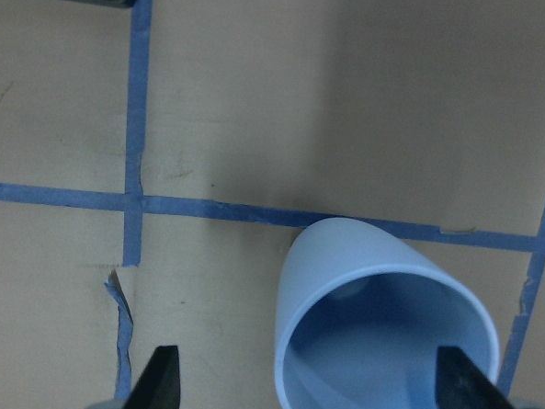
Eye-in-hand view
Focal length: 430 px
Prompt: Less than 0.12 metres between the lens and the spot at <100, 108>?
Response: No

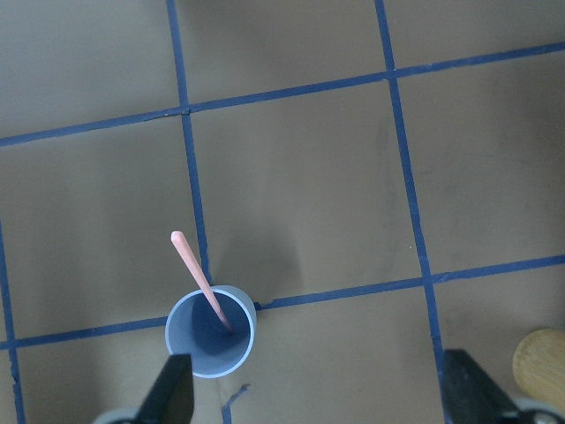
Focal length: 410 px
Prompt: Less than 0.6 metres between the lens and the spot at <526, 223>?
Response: Yes

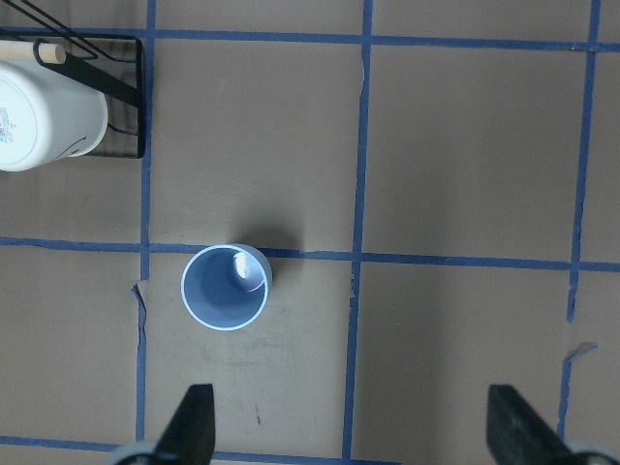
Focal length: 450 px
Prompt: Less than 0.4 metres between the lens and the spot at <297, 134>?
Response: No

